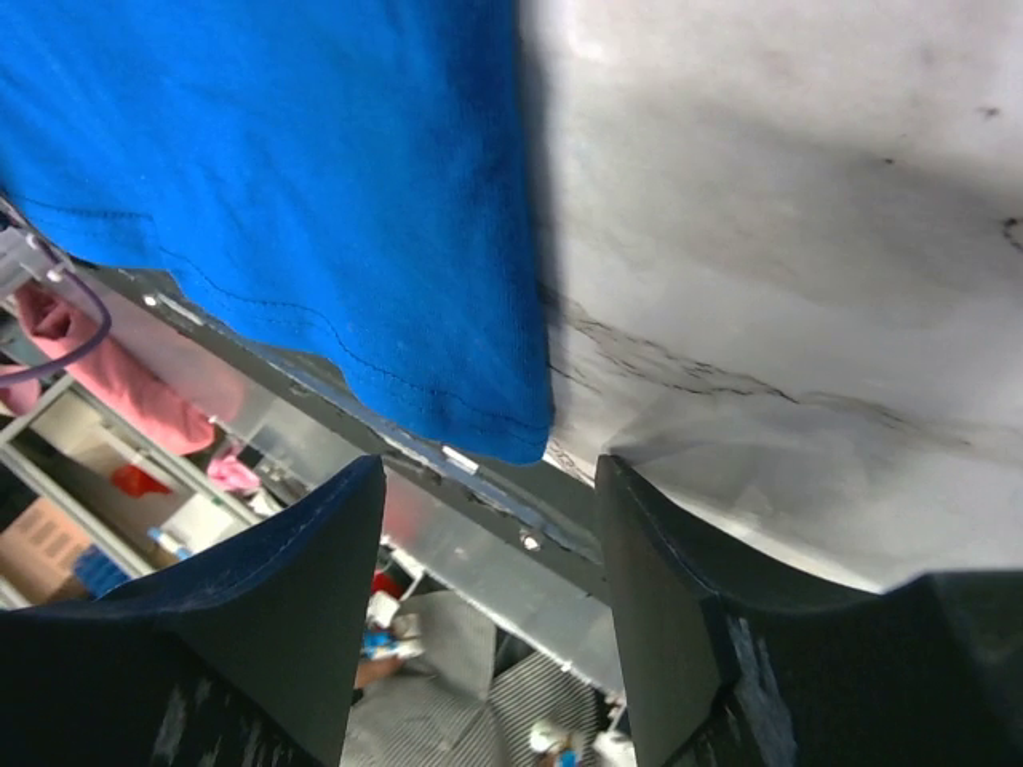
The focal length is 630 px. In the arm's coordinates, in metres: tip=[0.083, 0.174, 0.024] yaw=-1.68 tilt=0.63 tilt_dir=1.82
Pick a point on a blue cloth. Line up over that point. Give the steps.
Blue cloth: at (310, 158)
Going straight down, the gripper lands at: (502, 453)
Offset right in the image ≈ -0.040 m
Offset up in the image ≈ 0.066 m
Image right, in the arm's axes = (cos(yaw), sin(yaw)) = (cos(-1.68), sin(-1.68)) = (-0.109, -0.994)
Image up, in the arm's axes = (-sin(yaw), cos(yaw)) = (0.994, -0.109)
Move = offset right × image right + offset up × image up = -0.040 × (-0.109, -0.994) + 0.066 × (0.994, -0.109) = (0.070, 0.033) m
Goal = tip + move = (0.083, 0.174) + (0.070, 0.033) = (0.153, 0.207) m
Length of the move = √(0.070² + 0.033²) = 0.077 m
Lined up already (within 0.02 m)? 0.077 ≥ 0.02, so no
